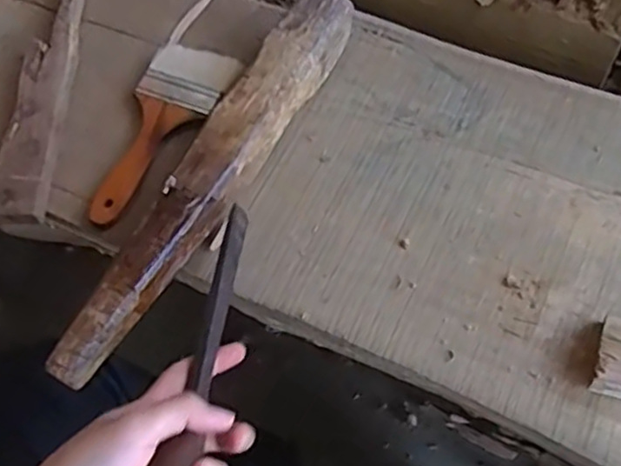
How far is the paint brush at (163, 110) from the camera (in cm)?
57.6
